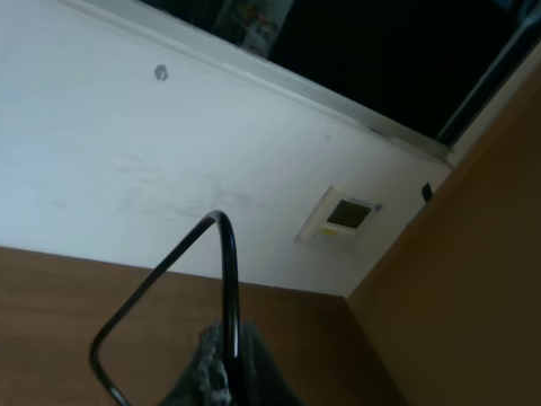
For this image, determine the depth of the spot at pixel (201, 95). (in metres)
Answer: 0.485 metres
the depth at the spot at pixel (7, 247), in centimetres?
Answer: 51.5 centimetres
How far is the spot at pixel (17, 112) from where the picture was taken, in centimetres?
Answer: 41.7 centimetres
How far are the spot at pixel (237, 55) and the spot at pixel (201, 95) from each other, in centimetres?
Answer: 7.8 centimetres
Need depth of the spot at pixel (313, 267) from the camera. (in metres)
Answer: 0.787 metres
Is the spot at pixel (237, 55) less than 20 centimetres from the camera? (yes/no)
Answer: no
